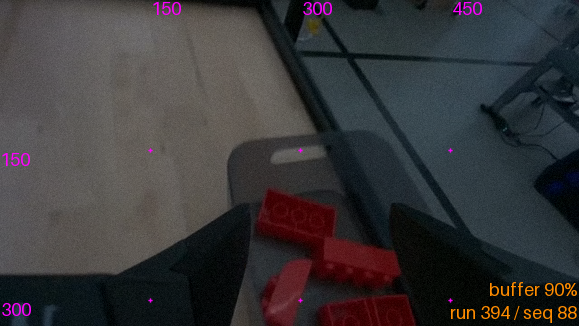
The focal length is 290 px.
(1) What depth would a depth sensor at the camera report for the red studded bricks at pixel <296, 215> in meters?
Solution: approx. 0.24m
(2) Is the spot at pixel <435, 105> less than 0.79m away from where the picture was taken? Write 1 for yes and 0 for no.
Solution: 0
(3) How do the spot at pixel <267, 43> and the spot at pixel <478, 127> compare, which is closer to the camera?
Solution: the spot at pixel <267, 43>
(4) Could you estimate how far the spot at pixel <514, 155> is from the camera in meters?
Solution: approx. 1.90m
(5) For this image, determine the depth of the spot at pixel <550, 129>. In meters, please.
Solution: approx. 2.21m
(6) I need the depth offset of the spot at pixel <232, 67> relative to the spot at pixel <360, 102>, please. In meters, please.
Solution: approx. -1.40m
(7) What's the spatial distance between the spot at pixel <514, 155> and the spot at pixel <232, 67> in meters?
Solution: approx. 2.17m
